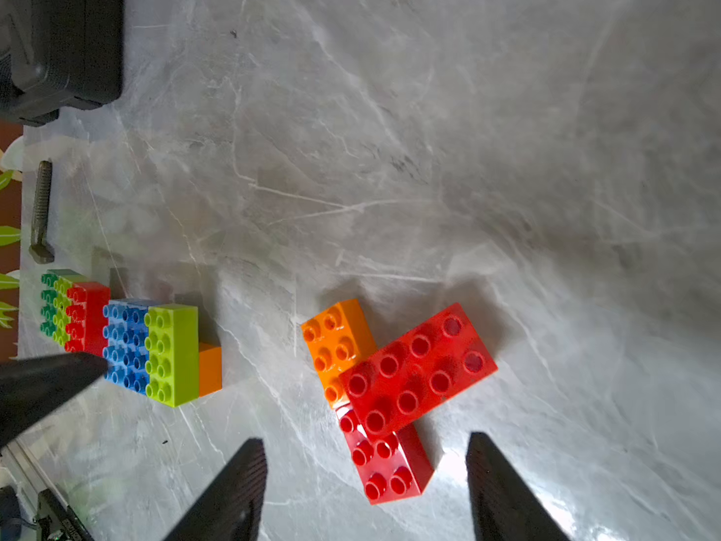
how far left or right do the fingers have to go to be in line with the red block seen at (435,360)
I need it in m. My estimate is 0.034 m right.
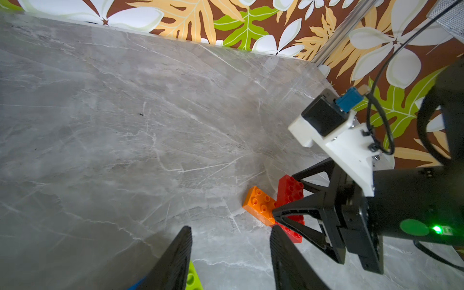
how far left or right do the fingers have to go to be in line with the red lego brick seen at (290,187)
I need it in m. My estimate is 0.090 m right.
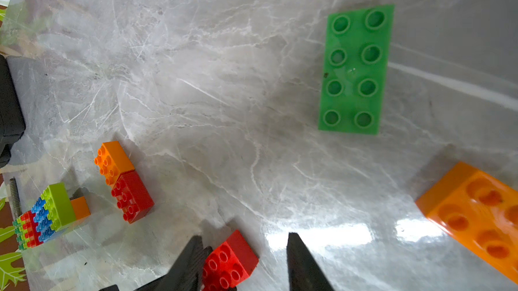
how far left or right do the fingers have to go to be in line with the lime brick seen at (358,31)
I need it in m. My estimate is 0.064 m right.
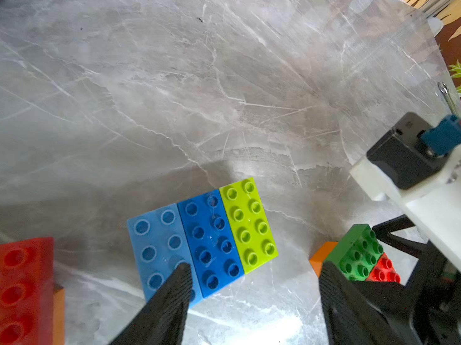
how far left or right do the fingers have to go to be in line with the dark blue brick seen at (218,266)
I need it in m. My estimate is 0.026 m left.
